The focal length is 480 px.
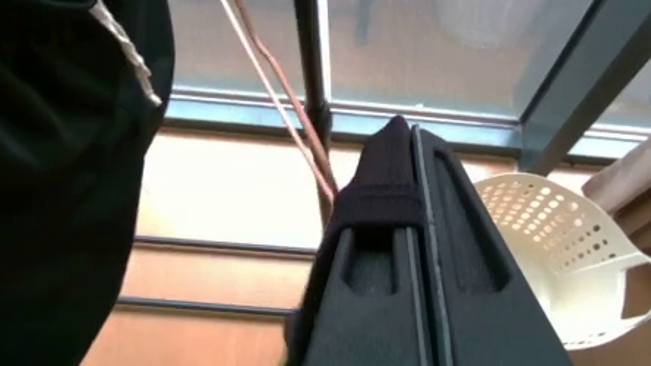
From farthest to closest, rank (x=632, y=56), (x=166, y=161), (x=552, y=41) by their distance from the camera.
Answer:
1. (x=166, y=161)
2. (x=552, y=41)
3. (x=632, y=56)

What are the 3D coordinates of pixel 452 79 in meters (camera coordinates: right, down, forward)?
(0.347, -0.280, 1.250)

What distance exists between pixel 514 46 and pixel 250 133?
79.2 centimetres

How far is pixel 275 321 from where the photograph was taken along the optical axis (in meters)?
1.22

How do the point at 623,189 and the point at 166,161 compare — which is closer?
the point at 623,189

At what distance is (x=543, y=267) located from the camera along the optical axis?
1.20m

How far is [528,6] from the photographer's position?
38.29 inches

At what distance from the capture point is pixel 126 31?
0.56 m

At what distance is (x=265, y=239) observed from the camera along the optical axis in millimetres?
1306

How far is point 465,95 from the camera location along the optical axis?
131.0 centimetres

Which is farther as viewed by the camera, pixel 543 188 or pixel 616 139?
pixel 616 139

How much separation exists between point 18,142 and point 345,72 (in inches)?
38.44

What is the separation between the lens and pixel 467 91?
128.9cm

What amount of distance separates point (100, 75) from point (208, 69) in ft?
3.00

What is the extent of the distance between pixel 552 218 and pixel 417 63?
1.700ft

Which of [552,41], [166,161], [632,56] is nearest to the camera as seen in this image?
[632,56]

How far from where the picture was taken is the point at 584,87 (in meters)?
0.95

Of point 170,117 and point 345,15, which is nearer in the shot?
point 345,15

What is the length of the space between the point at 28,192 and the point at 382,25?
86.2 cm

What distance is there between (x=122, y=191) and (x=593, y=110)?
0.93 meters

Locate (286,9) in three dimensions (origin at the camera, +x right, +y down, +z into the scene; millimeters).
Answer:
(-92, -411, 1119)

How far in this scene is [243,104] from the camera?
1.45 m

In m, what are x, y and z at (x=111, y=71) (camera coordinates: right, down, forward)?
(-0.226, -0.120, 0.521)
